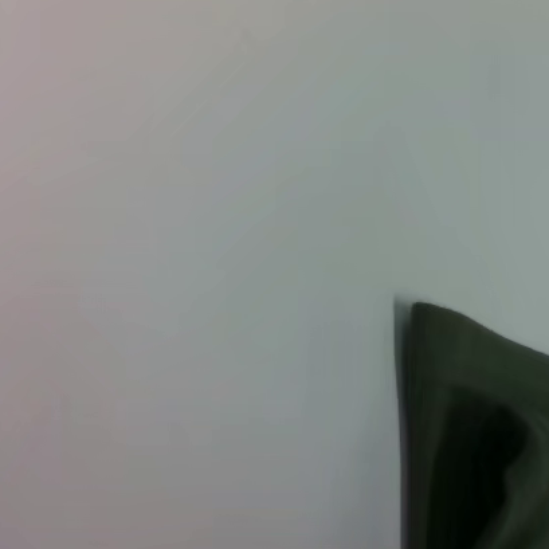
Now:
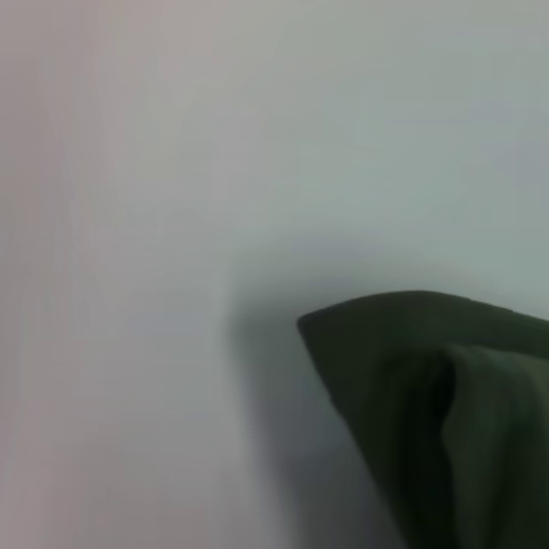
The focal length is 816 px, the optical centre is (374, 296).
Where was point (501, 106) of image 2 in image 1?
out of view
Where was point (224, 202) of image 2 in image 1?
out of view
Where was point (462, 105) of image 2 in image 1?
out of view
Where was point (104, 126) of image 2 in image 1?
out of view
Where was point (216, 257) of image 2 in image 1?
out of view
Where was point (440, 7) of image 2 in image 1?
out of view
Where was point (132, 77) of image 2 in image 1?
out of view
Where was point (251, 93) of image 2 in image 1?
out of view
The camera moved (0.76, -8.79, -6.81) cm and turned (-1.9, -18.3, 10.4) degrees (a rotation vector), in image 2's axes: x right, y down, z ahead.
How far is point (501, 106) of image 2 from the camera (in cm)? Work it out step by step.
Same point in image 1: out of view, so can't triangulate
Estimated depth ≈ 30.8 cm
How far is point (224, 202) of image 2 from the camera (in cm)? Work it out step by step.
Same point in image 1: out of view, so can't triangulate
Estimated depth ≈ 24.4 cm
